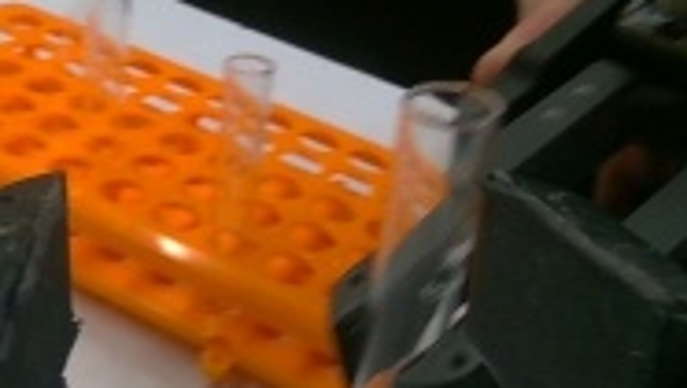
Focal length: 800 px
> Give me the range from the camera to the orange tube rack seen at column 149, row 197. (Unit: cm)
28.6 centimeters from the camera.
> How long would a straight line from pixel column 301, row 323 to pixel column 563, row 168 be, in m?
I'd say 0.109 meters.
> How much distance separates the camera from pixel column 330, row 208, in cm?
Estimated at 32.2 centimeters.
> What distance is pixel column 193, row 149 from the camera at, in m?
Its depth is about 0.327 meters.
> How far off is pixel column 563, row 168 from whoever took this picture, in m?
0.186 meters or so.
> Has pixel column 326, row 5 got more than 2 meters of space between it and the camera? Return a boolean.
False
